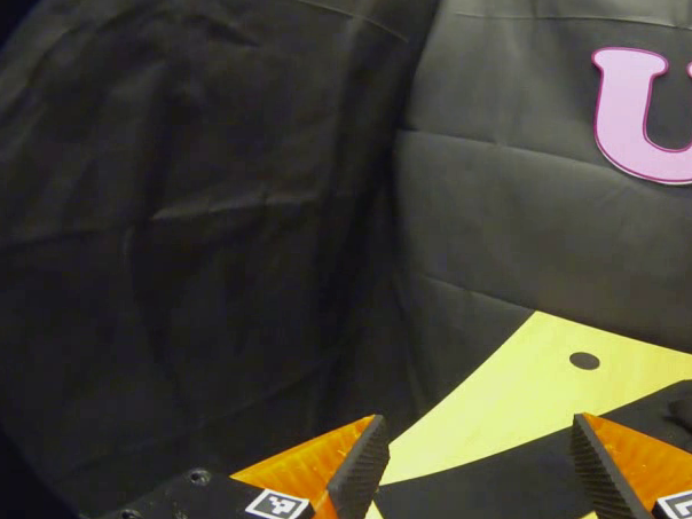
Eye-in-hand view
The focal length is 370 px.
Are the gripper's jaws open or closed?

Open

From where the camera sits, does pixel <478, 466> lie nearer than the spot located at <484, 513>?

nope

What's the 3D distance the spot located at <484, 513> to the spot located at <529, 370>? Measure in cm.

26.9 cm

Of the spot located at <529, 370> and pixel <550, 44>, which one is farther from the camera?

pixel <550, 44>

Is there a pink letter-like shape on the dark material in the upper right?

Yes, a pink shape like a letter U is there.

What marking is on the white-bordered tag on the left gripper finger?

A black-and-white square code pattern

